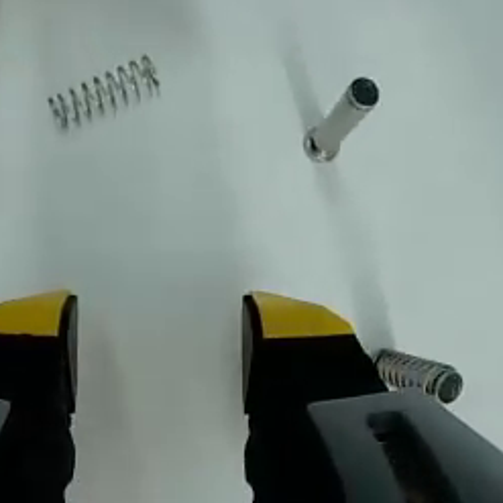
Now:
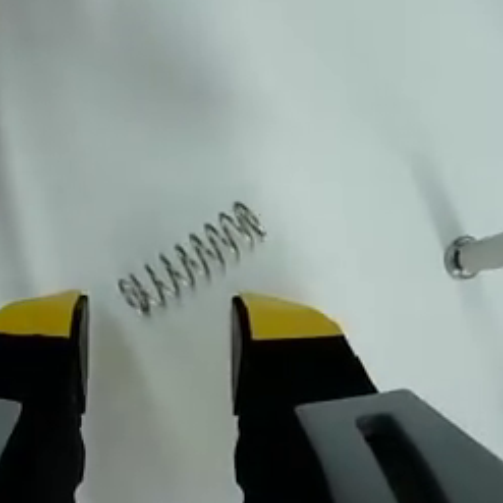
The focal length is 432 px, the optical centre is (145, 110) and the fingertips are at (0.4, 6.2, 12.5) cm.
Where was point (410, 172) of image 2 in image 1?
[283, 56]
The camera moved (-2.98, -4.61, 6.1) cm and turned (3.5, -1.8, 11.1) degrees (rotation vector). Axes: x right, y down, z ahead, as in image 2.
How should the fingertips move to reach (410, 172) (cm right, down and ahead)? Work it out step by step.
Match in image 1: (283, 56)
Lens distortion: too large to triangulate
Estimated depth ≈ 14.1 cm
Right of the camera ≈ 10.1 cm
Down from the camera ≈ 2.4 cm
Offset = (right, down, depth) − fingertips = (10.1, 2.4, 14.1) − (0.4, 6.2, 12.5) = (9.7, -3.8, 1.6) cm
Between the fingers? no
